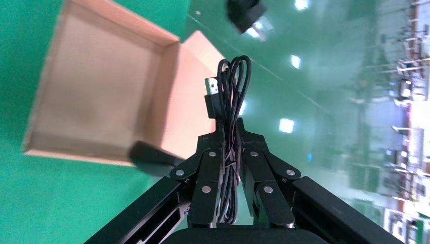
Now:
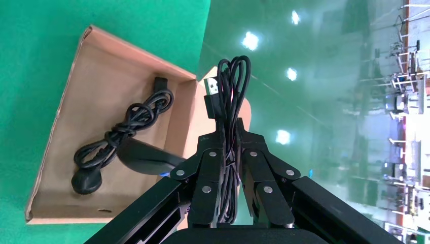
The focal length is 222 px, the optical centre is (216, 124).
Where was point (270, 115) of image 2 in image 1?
[269, 99]
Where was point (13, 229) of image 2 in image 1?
[13, 163]
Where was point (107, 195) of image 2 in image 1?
[98, 144]
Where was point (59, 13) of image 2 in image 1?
out of view
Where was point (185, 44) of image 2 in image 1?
[172, 11]
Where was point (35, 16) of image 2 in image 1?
out of view
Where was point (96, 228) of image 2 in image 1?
[88, 172]
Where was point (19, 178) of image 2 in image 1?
[16, 119]
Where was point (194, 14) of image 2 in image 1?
out of view
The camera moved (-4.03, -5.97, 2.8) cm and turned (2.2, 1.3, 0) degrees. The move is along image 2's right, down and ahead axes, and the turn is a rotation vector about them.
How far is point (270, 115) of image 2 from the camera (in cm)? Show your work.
Match in image 1: (269, 99)
Lens distortion: small
Without the rotation = (269, 99) rotated by (-2.2, -1.3, 0) degrees = (264, 108)
Shift in y = 108 - 115 = -7 px, too small to triangulate
Depth ≈ 170.6 cm
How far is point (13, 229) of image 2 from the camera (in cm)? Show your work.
Match in image 1: (13, 163)
Lens distortion: small
Without the rotation = (13, 163) rotated by (-2.2, -1.3, 0) degrees = (2, 173)
Shift in y = 173 - 229 = -56 px
Pixels from centre = 173 - 124 = 49 px
Depth = (focal length × move down - pixels from centre × move ahead) / shift = (222 × (-5.97) - 49 × 2.8) / (-56) = (-1325.34 - 137.2) / (-56) = -1462.54 / (-56) = 26.1 cm
